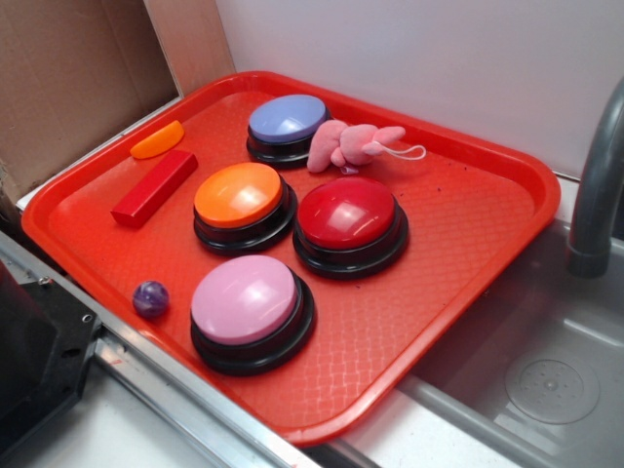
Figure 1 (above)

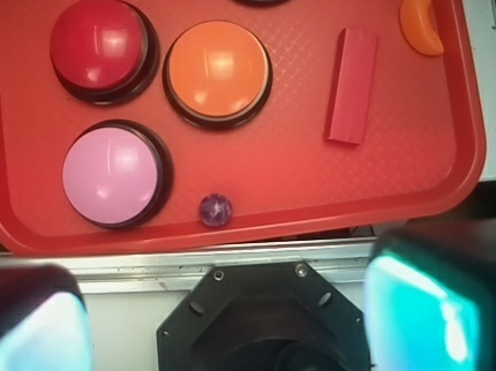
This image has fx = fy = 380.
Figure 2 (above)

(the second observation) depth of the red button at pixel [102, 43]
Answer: Approx. 11.1 inches
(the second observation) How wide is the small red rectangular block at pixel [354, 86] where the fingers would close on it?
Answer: Approx. 1.0 inches
